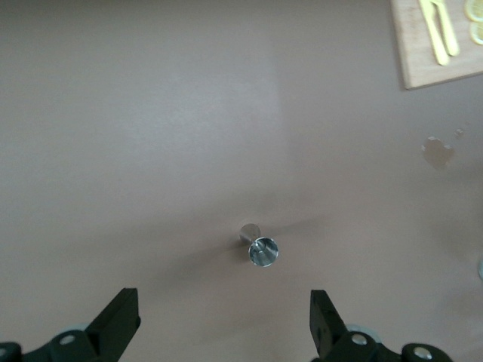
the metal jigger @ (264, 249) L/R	right
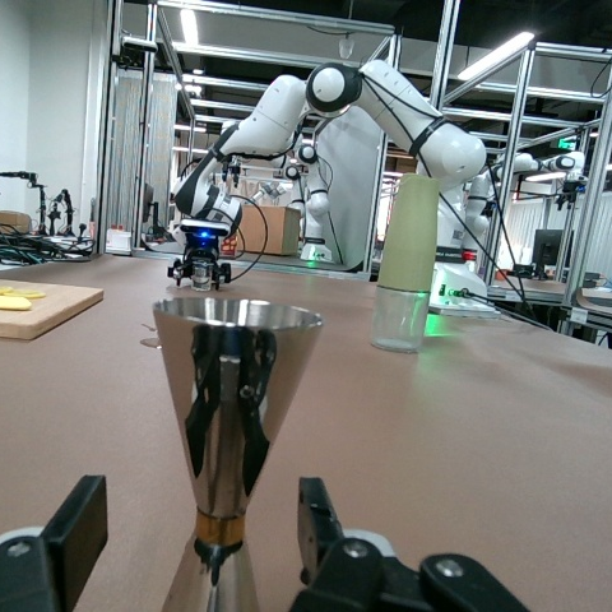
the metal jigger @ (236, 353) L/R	right
